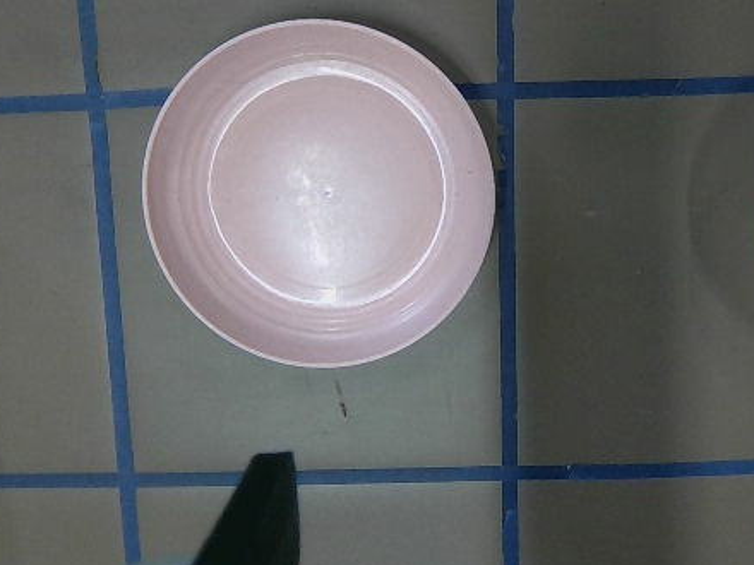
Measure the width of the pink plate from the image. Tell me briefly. 20.3 centimeters, roughly.
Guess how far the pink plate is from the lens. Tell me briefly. About 47.8 centimeters.
